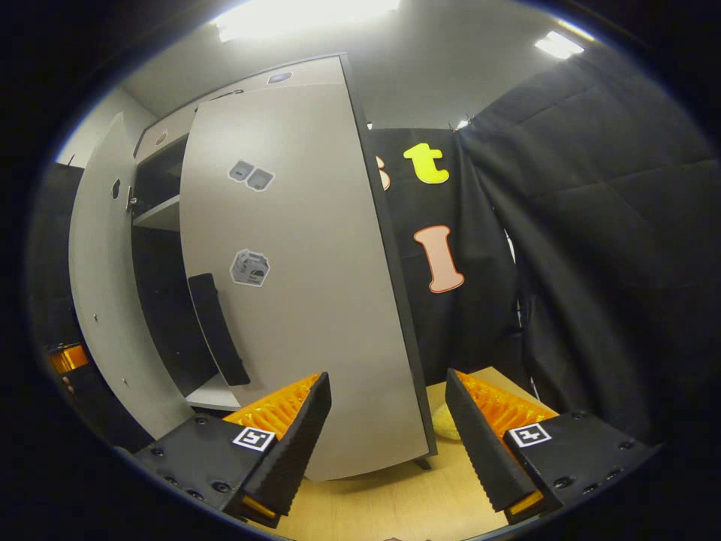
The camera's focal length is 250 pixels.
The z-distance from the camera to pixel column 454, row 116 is 114.3 centimeters.
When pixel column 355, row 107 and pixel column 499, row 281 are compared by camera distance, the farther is pixel column 499, row 281.
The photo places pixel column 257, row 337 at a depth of 27.3 centimeters.
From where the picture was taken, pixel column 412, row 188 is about 103.4 centimeters away.
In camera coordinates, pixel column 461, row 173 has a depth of 106.3 centimeters.
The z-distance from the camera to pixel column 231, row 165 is 25.8 centimeters.
